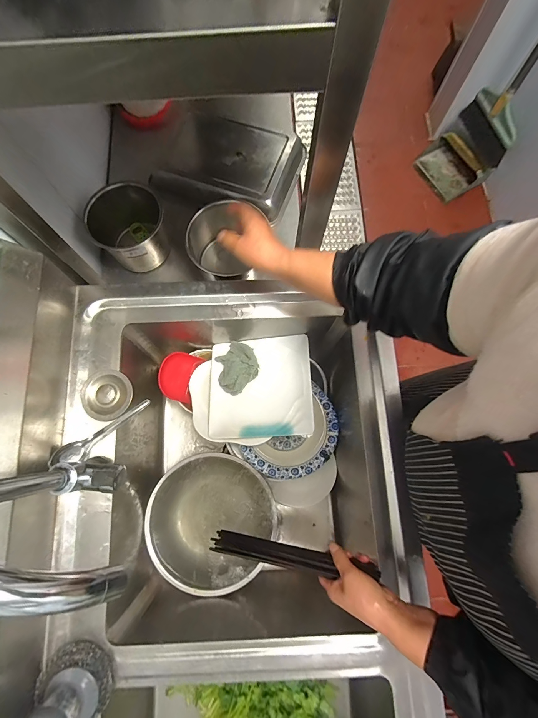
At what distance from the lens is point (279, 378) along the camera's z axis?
62.8 centimetres

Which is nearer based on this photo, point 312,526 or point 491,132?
point 312,526

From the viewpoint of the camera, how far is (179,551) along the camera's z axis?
55.2 cm

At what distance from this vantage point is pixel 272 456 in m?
0.603

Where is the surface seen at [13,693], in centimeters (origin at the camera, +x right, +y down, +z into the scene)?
(-32.7, 42.7, 32.0)

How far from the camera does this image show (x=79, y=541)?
16.10 inches

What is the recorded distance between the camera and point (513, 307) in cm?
20.2

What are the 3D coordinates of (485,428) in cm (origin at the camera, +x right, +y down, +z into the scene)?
(16.4, 5.5, 23.0)

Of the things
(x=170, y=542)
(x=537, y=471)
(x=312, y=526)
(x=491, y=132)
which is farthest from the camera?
(x=491, y=132)

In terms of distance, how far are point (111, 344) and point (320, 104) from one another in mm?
440

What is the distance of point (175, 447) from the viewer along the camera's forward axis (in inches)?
27.97

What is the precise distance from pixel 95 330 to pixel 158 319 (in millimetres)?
112

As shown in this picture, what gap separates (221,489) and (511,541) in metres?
0.481

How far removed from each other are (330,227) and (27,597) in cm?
165.1

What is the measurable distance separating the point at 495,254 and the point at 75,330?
22.45 inches

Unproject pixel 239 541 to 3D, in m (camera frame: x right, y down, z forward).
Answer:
(-0.050, 0.300, 0.453)

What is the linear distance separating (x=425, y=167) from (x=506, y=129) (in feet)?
1.074

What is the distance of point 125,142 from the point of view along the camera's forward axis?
2.459 feet

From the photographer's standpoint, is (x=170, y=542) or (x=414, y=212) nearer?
(x=170, y=542)

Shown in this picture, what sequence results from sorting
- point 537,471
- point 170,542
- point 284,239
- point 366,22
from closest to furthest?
point 537,471, point 366,22, point 170,542, point 284,239

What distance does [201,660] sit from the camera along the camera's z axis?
1.232 feet

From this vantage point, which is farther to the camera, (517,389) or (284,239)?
(284,239)

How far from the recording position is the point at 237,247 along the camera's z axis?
441mm
